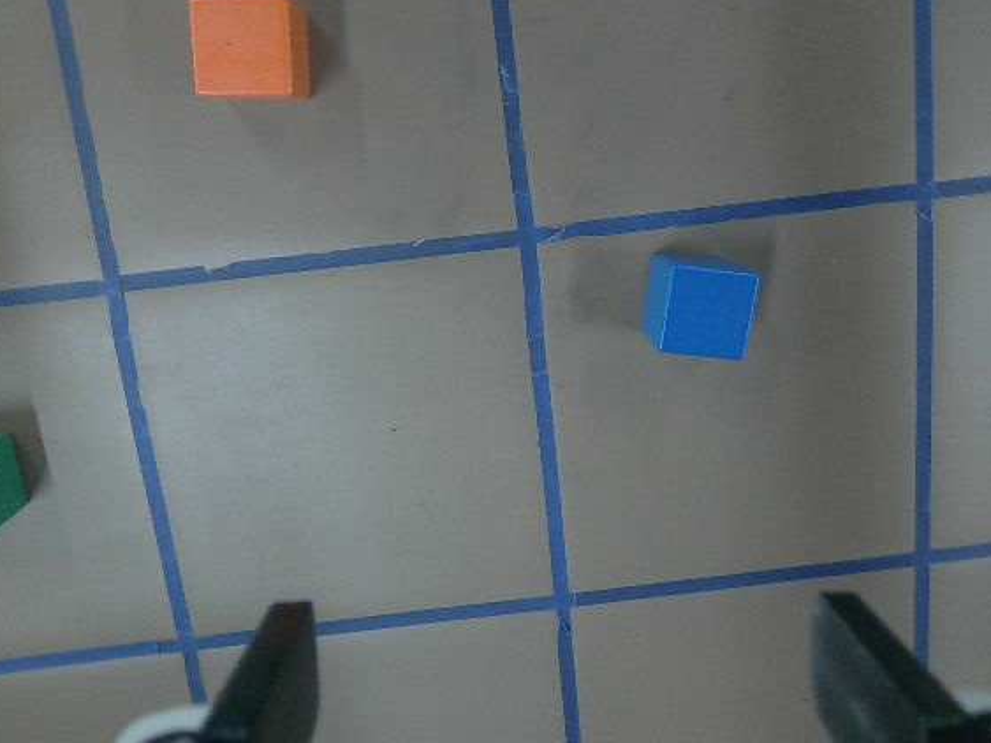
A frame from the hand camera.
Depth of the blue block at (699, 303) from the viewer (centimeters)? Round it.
45
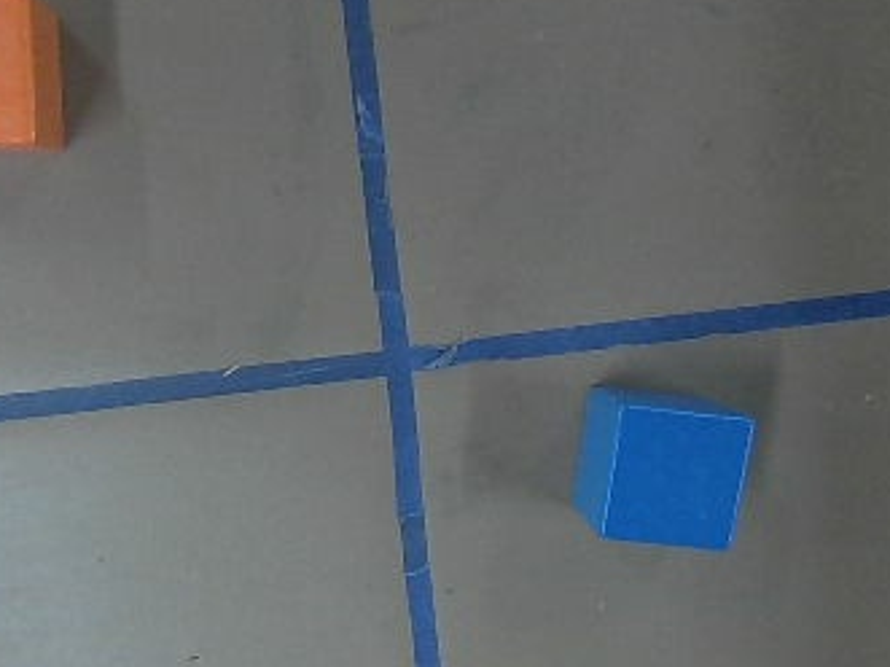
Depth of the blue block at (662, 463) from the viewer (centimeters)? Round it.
45
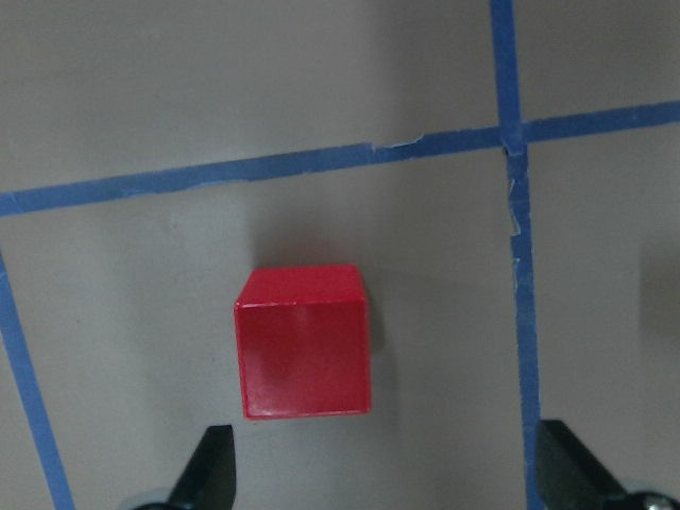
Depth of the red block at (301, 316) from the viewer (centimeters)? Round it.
18
